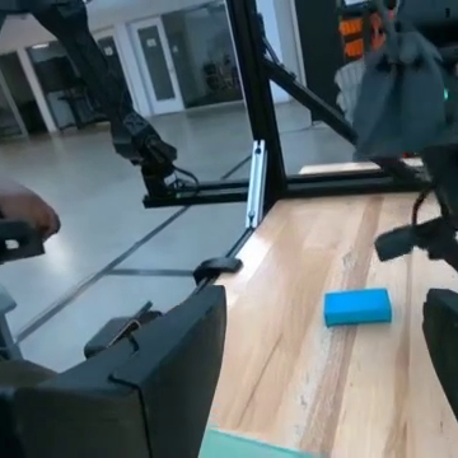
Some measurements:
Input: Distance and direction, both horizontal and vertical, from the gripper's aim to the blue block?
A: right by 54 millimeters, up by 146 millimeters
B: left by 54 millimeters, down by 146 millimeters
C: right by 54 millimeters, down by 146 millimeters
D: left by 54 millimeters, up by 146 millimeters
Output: C
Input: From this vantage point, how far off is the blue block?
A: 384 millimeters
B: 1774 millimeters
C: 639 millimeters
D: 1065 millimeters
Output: A
